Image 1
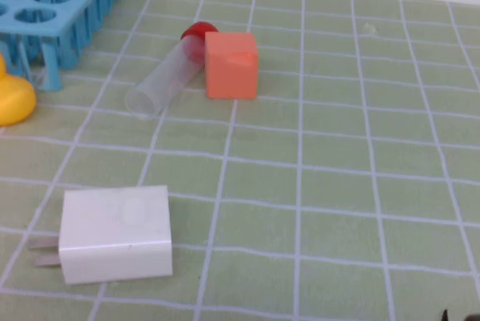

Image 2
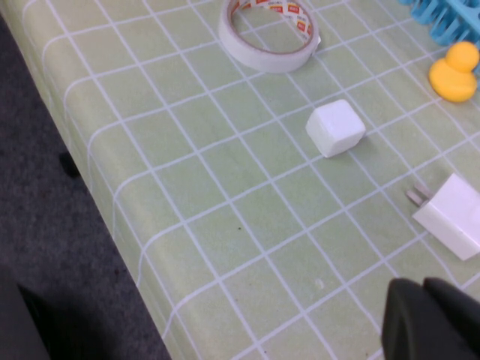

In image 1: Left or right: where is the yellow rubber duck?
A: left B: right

A

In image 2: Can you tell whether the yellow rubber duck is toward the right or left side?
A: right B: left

A

